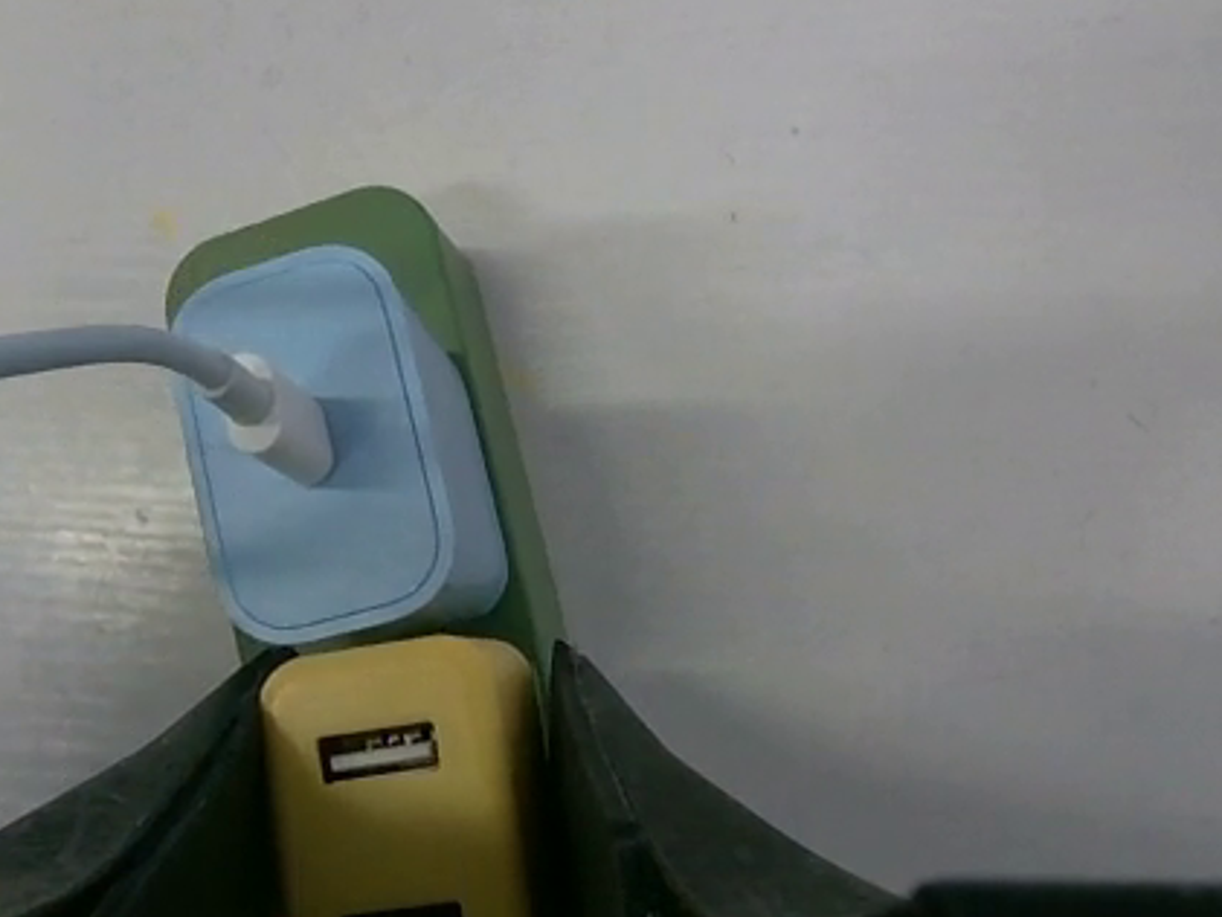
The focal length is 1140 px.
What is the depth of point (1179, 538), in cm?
16.8
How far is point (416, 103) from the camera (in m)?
0.20
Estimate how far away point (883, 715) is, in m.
0.17
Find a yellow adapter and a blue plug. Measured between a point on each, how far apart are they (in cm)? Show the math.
Yellow adapter: at (402, 744), depth ~ 11.2 cm
Blue plug: at (390, 547), depth ~ 12.0 cm
Gap in the image plane ~ 1.9 cm
Depth gap = 12.0 - 11.2 = 0.8 cm
Straight-line distance = sqrt(gap in the image plane**2 + depth gap**2) = sqrt(1.9**2 + 0.8**2) = 2.1 cm
